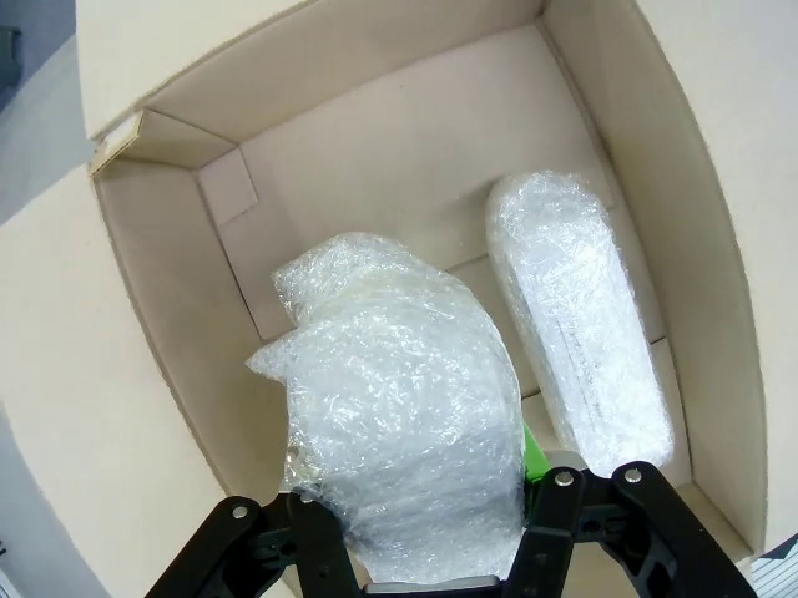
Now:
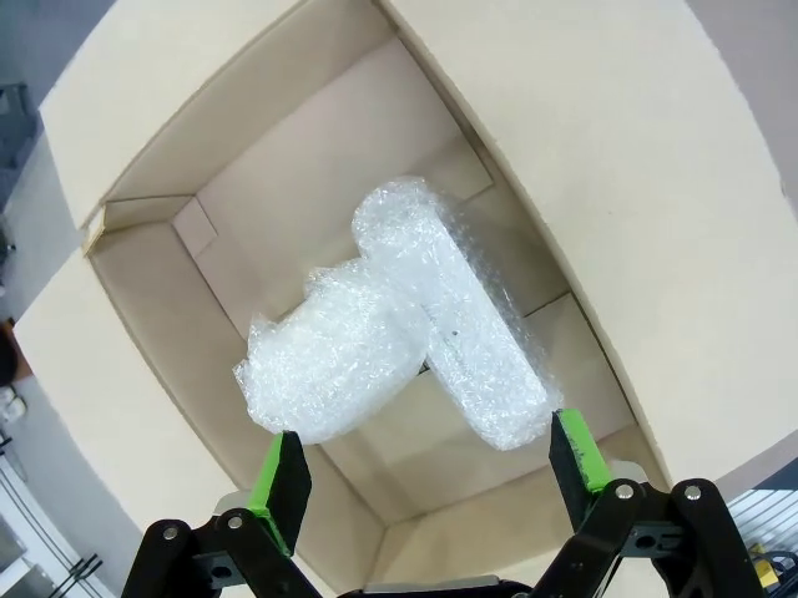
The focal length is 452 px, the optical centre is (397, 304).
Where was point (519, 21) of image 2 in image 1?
[733, 36]
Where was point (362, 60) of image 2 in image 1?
[490, 37]
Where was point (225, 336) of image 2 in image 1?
[243, 333]
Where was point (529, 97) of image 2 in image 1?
[738, 112]
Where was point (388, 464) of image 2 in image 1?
hidden
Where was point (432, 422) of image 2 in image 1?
hidden
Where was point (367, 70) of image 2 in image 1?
[494, 49]
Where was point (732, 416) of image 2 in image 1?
out of view
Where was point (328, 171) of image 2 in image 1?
[426, 150]
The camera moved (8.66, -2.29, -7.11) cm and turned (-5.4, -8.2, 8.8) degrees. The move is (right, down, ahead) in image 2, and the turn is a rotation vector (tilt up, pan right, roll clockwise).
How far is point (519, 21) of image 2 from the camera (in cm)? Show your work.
In image 1: (733, 36)
Lens distortion: too large to triangulate
Depth by eye ≈ 16.7 cm
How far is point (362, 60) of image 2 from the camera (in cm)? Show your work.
In image 1: (490, 37)
Lens distortion: too large to triangulate
Depth by eye ≈ 28.5 cm
